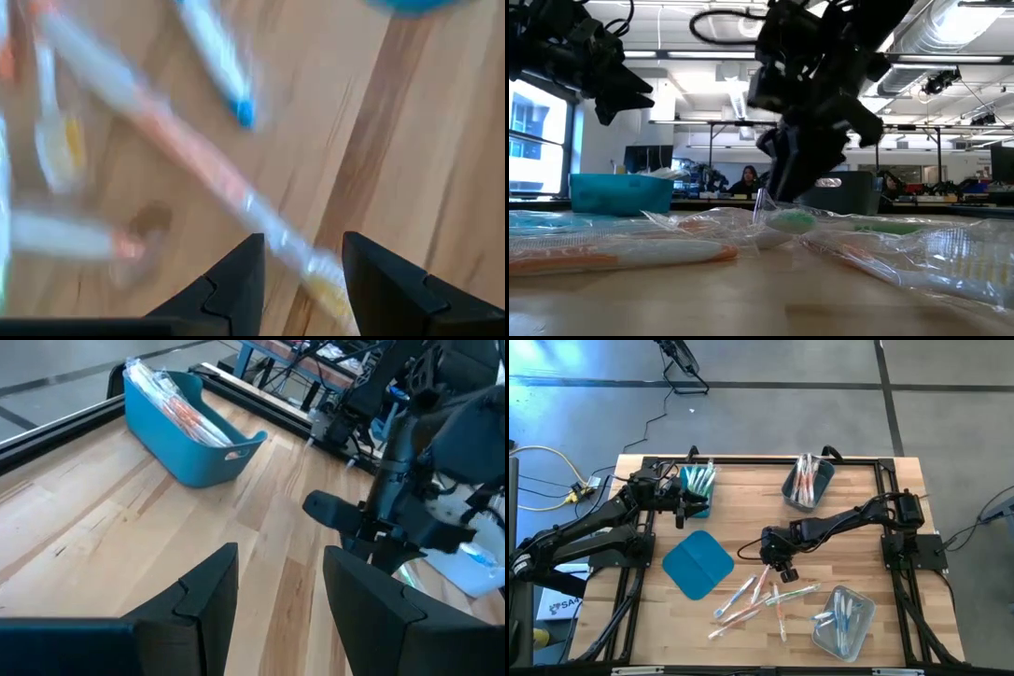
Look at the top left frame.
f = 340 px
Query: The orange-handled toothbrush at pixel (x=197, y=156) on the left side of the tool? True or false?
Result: True
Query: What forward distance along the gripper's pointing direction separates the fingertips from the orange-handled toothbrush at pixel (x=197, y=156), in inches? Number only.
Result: 1.6
